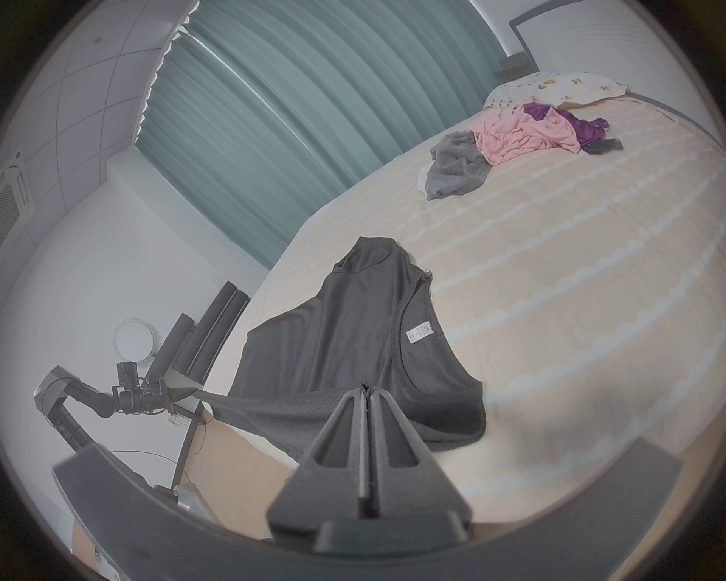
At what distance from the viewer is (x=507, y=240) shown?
23.2 centimetres

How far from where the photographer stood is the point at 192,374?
4.898 feet

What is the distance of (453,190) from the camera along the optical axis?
0.373 meters

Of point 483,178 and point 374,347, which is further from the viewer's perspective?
point 483,178

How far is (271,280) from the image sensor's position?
0.941 meters

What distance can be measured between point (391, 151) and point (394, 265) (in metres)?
1.422

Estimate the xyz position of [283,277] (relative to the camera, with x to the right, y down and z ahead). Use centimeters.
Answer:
(-35.3, -5.5, 82.3)

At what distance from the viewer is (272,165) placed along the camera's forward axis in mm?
1533

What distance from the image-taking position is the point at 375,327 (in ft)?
0.954

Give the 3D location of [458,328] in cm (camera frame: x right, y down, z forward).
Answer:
(10.9, 4.4, 20.7)

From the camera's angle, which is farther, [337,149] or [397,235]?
[337,149]

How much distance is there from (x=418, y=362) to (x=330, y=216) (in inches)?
38.58

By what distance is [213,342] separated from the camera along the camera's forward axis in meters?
1.748

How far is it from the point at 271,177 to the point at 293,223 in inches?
21.61

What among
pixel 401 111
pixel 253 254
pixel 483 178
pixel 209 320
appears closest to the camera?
pixel 483 178

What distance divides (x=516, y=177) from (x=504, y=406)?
40.6 centimetres

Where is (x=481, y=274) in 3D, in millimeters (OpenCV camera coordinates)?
(154, -21, 231)

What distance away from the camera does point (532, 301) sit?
163 millimetres

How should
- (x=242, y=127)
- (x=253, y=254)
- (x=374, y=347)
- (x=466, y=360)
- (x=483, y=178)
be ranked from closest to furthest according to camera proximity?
(x=466, y=360)
(x=374, y=347)
(x=483, y=178)
(x=242, y=127)
(x=253, y=254)

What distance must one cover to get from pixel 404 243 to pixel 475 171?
9.33 inches

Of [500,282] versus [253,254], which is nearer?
[500,282]

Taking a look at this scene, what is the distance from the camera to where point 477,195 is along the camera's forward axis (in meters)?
0.338

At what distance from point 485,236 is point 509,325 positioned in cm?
15.7
